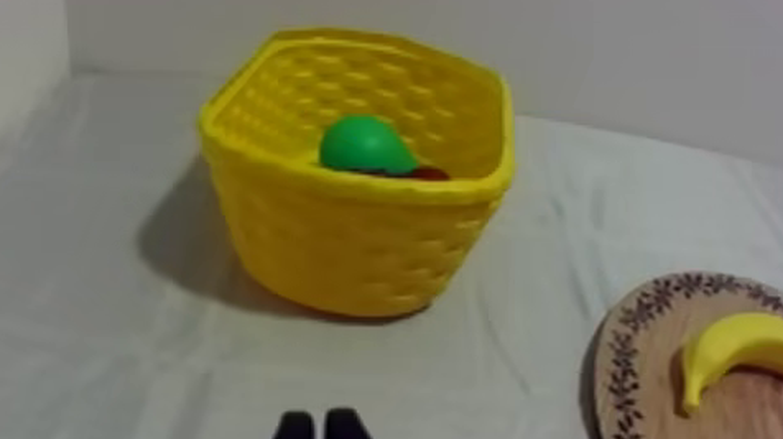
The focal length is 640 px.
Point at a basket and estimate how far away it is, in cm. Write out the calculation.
Location: (361, 224)
Endpoints: (198, 117), (490, 219)
Span in the image = √((490 − 198)² + (219 − 117)²) = 309 px
Actual span ≈ 17.3 cm
Distance from the camera = focal length × actual span ÷ span in the image = 640 × 17.3 ÷ 309 = 35.8 cm
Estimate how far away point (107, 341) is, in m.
0.36
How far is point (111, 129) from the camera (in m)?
0.57
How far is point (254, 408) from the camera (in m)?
0.33
